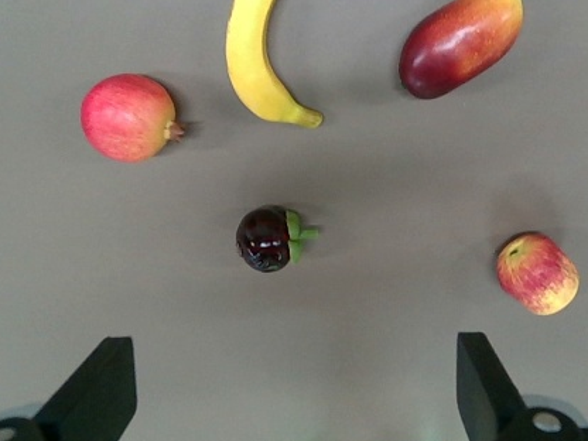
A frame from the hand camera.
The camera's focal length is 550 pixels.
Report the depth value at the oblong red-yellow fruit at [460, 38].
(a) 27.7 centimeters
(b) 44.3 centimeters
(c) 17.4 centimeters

b

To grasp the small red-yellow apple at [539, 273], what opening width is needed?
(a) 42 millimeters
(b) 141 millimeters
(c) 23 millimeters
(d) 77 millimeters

d

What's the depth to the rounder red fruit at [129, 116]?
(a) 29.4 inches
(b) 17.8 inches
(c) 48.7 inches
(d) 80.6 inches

b

